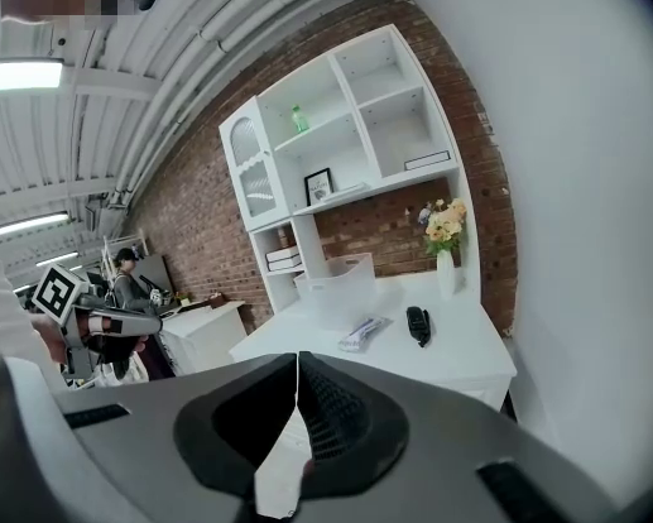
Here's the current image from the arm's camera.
From the lens, the box @ (339, 278) is about twenty-seven inches away.
The segment joining the packet @ (365, 331) and the box @ (339, 278) has a length of eight inches.
The packet @ (365, 331) lies at roughly twenty-five inches from the camera.
The distance from the camera to the surface at (287, 372) is four inches.
